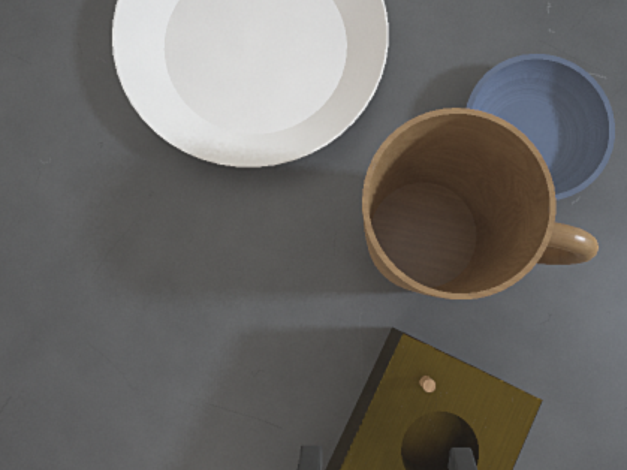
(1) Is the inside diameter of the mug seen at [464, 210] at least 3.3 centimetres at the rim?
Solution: Yes
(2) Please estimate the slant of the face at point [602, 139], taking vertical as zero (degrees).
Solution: 28
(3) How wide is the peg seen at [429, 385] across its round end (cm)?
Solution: 0.5
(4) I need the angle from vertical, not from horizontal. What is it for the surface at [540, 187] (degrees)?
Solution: 4
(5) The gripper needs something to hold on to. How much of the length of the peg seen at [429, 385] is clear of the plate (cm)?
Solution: 1.0
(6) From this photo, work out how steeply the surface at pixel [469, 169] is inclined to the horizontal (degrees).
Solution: 87
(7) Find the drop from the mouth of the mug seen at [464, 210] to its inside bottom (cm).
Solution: 8.5
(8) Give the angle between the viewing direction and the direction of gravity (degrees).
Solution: 9
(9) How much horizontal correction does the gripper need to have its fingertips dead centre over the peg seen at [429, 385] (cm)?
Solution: 2.5
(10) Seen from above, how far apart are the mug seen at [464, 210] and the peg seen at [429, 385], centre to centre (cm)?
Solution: 7.1
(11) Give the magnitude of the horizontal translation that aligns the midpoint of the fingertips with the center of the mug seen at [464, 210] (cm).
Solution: 8.5
